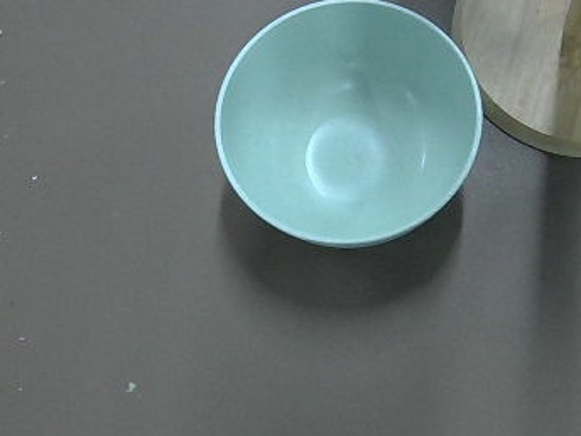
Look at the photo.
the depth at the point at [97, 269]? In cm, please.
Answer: About 44.3 cm
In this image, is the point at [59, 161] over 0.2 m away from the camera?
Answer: Yes
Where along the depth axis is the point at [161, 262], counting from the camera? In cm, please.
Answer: About 43.9 cm
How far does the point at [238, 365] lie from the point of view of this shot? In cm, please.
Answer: About 41.6 cm
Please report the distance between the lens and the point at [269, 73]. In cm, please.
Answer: About 41.9 cm
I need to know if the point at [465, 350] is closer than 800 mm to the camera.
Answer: Yes
